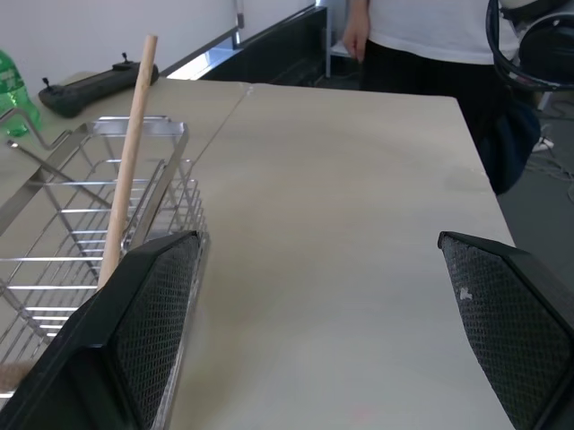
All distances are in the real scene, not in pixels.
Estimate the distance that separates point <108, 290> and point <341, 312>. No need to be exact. That's roughly 251 mm.
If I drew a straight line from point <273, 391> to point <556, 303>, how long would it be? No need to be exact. Approximately 222 mm.
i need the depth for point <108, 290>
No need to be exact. About 66 mm from the camera.
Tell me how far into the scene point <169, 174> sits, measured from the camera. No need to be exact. 228 mm or so.
